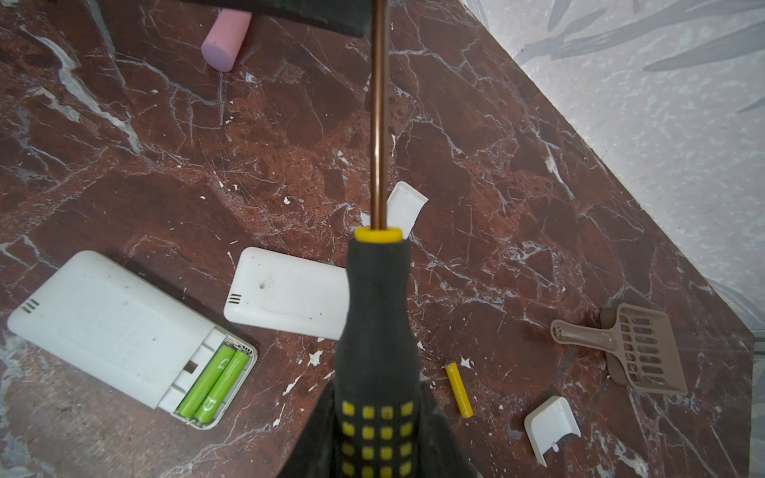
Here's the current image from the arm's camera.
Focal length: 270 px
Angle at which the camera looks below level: 63 degrees
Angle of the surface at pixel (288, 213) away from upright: 90 degrees
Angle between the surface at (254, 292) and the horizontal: 2 degrees
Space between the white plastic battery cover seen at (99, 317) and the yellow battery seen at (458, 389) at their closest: 159 mm
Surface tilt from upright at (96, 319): 89 degrees
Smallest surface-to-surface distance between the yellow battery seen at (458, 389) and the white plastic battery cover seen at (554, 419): 63 mm
